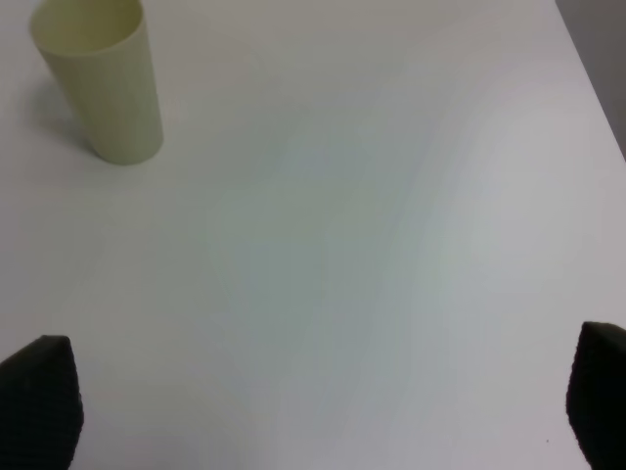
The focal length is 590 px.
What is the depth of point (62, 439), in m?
0.110
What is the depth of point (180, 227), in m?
0.430
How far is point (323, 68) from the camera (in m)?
0.553
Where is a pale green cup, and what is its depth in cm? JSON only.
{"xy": [92, 41], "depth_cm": 43.0}
